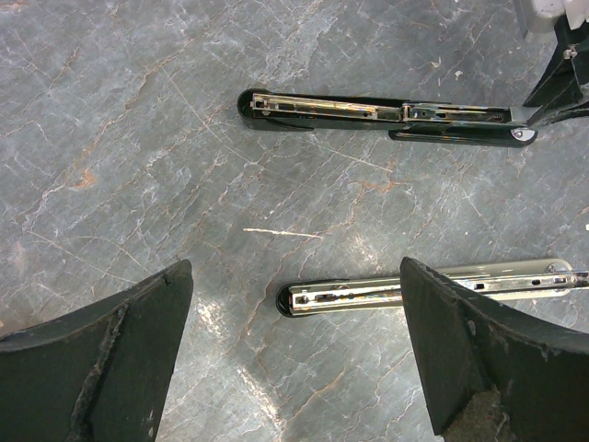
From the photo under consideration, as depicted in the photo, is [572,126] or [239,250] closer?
[239,250]

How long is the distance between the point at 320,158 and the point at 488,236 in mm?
177

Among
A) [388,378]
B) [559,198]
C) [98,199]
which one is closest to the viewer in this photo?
[98,199]

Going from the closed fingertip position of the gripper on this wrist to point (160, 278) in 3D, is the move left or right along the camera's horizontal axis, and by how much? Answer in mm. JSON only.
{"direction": "left", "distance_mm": 44}

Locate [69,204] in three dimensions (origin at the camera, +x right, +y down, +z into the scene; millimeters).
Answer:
(-185, -14, 287)

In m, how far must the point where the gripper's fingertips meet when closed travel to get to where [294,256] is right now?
0.164

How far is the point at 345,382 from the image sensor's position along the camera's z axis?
12.29 inches

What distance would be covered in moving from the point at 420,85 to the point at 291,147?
0.141m

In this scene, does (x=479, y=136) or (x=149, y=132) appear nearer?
(x=149, y=132)

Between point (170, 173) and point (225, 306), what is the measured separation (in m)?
0.120

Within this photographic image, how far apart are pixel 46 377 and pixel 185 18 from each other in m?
0.326

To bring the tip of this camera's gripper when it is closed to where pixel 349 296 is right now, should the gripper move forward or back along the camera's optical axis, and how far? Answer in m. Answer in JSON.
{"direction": "forward", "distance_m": 0.141}

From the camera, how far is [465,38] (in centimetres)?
35.4

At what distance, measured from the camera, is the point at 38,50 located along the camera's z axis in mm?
292

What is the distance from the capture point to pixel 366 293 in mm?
294

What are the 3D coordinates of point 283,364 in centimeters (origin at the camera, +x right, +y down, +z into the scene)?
(-1.4, 12.1, 30.5)

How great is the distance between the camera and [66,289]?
0.283m

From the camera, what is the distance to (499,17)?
362 millimetres

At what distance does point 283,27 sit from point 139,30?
0.125 metres

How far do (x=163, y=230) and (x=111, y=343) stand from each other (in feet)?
0.731

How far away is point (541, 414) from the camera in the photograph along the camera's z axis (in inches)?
2.56

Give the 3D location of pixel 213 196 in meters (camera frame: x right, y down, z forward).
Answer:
(-0.073, -0.021, 0.306)

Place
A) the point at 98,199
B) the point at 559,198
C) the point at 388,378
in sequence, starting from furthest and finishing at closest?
the point at 559,198 > the point at 388,378 > the point at 98,199

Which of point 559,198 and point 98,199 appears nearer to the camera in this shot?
point 98,199

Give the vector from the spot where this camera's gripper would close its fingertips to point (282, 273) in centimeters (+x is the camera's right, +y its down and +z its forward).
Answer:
(-1.3, 2.4, 16.1)

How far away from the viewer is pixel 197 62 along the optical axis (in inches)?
12.25

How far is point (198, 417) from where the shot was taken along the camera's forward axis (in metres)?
0.292
